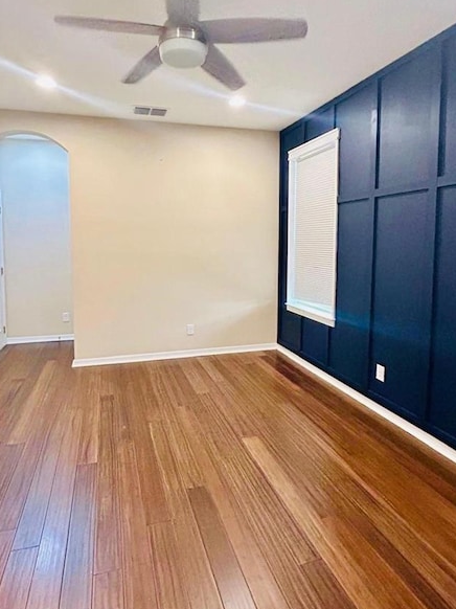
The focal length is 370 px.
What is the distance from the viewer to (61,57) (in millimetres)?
2425

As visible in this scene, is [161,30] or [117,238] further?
[117,238]

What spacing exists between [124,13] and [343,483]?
9.72 ft

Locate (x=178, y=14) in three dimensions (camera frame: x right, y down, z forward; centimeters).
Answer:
(-26, -154, 182)

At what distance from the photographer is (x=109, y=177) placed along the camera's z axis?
12.7 feet

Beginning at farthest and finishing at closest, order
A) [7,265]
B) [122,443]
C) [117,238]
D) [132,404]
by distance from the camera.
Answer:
1. [7,265]
2. [117,238]
3. [132,404]
4. [122,443]

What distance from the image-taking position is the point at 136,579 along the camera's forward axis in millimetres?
1649

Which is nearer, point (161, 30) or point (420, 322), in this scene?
point (161, 30)

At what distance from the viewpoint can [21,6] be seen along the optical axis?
1852 mm

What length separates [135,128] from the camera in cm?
390

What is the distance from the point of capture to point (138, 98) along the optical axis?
324 cm

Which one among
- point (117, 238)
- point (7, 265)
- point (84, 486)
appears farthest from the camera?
point (7, 265)

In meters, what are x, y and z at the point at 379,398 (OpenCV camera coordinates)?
(1.19, 0.72, 3.18)

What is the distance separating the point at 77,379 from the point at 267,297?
240cm

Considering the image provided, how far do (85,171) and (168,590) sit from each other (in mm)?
3609

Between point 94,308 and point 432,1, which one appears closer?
point 432,1

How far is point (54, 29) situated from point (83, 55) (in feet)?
1.12

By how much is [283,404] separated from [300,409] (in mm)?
151

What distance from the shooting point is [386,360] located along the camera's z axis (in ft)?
10.1

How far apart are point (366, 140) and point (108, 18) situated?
2167 mm

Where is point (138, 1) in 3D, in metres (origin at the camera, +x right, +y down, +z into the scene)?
(-0.49, -1.65, 1.85)

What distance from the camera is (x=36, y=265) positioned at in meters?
4.95

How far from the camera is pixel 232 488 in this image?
2225 millimetres
